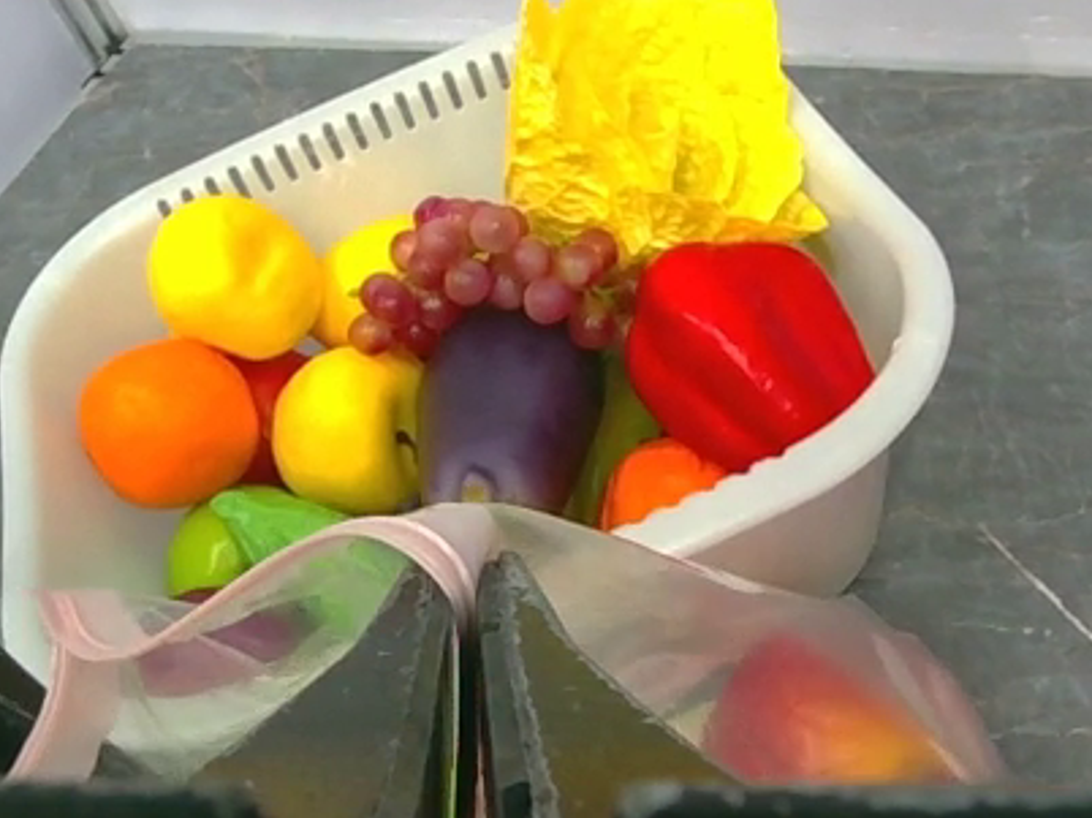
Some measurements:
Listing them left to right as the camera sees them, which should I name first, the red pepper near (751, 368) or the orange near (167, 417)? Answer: the orange
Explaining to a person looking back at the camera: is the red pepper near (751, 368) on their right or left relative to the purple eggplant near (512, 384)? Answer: left
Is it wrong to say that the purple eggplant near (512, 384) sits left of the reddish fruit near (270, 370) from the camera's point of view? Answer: yes
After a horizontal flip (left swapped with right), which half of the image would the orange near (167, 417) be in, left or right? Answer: right
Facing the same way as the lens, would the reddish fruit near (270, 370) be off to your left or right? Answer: left
